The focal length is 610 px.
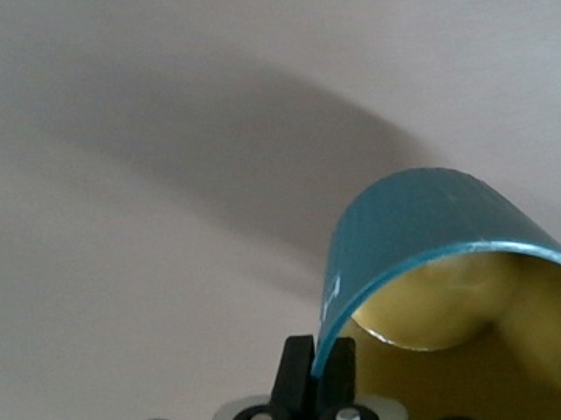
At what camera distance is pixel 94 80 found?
294 mm

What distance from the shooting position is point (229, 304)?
0.320 m

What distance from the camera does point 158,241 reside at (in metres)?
0.315

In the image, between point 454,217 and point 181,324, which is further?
point 181,324

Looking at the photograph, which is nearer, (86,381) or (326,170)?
(326,170)

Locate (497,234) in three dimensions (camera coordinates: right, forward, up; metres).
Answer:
(0.046, 0.125, -0.005)

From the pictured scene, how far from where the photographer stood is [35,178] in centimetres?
31.3

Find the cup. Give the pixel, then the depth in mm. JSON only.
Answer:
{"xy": [496, 321], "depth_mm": 213}

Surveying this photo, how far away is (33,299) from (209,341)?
0.093 metres

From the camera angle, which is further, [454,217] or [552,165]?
[552,165]

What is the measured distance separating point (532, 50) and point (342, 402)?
0.660 ft

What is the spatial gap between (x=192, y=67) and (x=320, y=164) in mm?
75

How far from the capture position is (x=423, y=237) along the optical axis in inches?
5.17

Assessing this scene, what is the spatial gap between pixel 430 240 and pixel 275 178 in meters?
0.173

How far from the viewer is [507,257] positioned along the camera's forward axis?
20.9 centimetres

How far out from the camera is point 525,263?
8.04 inches

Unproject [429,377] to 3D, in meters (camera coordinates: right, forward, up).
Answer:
(0.051, 0.207, -0.057)

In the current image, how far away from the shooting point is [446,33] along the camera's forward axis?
264 millimetres
